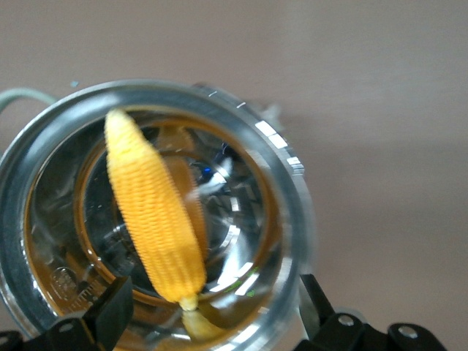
In which direction and by how much should the end effector translate sideways to align with the round shiny steel pot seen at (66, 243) (meters)? A rough figure will do. 0.14 to the left
Robot, how far forward along the gripper's axis is the round shiny steel pot from your fingertips (meters)? A rough figure will do. Leave out the unit. 0.09
